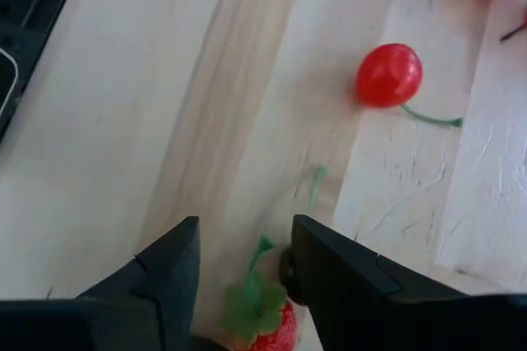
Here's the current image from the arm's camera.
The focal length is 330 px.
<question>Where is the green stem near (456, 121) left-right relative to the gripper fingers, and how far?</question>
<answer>I'd say 0.095 metres right.</answer>
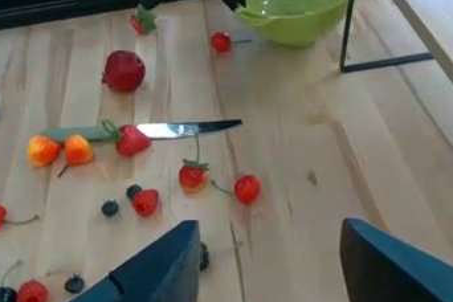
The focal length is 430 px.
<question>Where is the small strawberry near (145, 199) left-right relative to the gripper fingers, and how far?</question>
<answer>I'd say 0.096 metres left.</answer>
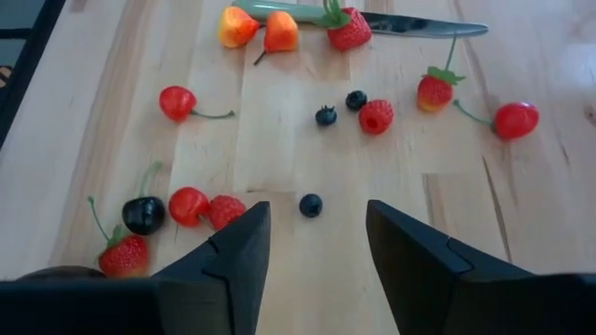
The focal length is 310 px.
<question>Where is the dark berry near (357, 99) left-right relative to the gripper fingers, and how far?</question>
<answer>I'd say 0.034 metres right.</answer>
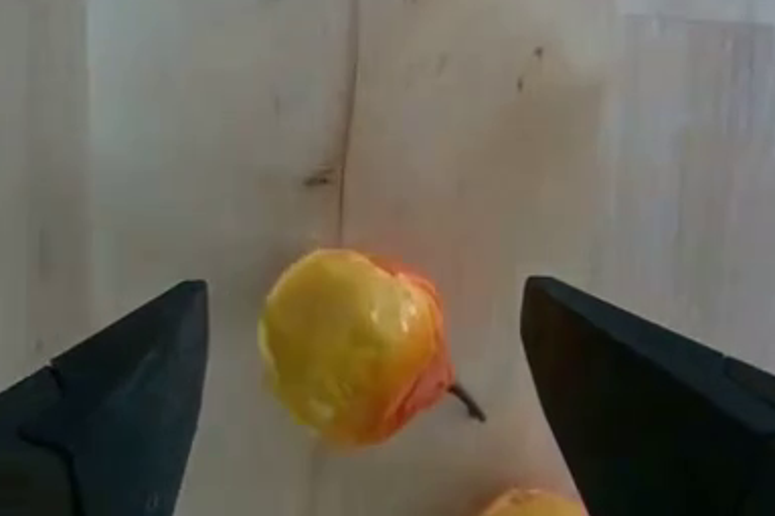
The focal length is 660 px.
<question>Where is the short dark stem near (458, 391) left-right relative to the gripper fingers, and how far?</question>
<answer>I'd say 0.016 metres right.</answer>
